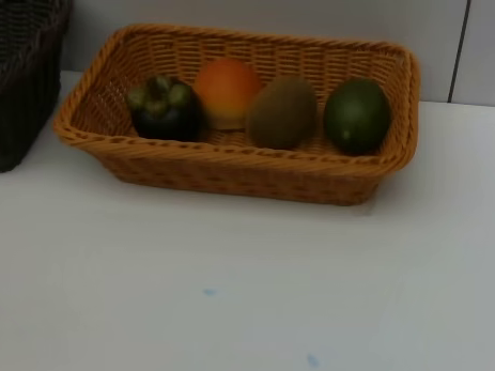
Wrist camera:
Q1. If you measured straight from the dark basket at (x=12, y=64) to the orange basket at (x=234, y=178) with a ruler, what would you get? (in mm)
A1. About 202 mm, straight-line.

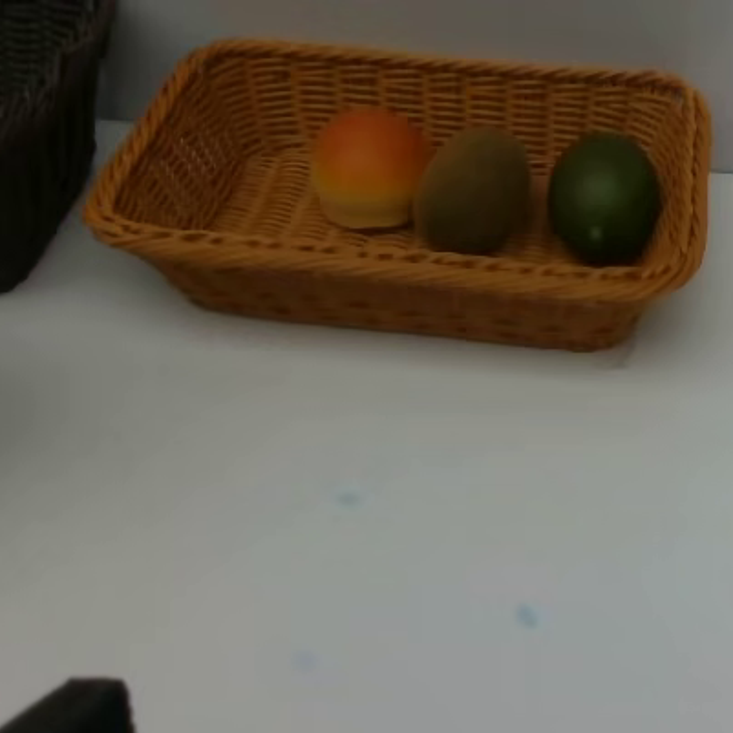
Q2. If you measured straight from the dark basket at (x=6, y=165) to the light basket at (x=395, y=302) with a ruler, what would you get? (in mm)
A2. About 199 mm, straight-line.

